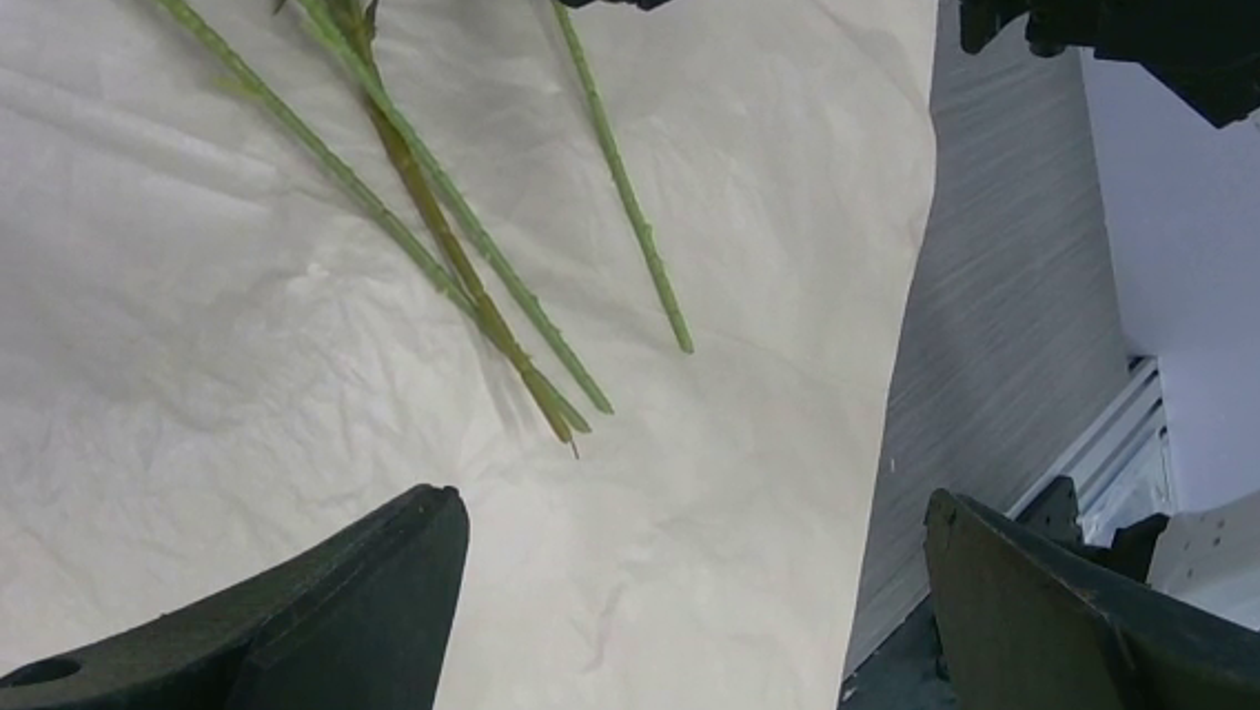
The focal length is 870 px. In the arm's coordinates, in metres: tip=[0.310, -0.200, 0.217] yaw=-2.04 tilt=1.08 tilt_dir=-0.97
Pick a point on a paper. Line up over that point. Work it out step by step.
Paper: pixel (234, 371)
Where the gripper would land: (308, 451)
Offset right in the image ≈ -0.024 m
Offset up in the image ≈ 0.027 m
Image right, in the arm's axes = (cos(yaw), sin(yaw)) = (cos(-2.04), sin(-2.04)) = (-0.452, -0.892)
Image up, in the arm's axes = (-sin(yaw), cos(yaw)) = (0.892, -0.452)
Move = offset right · image right + offset up · image up = -0.024 · (-0.452, -0.892) + 0.027 · (0.892, -0.452) = (0.035, 0.009) m
Target = tip + move = (0.310, -0.200) + (0.035, 0.009) = (0.345, -0.191) m
Distance to move = √(0.035² + 0.009²) = 0.036 m
Already lined up (within 0.02 m)? 0.036 ≥ 0.02, so no
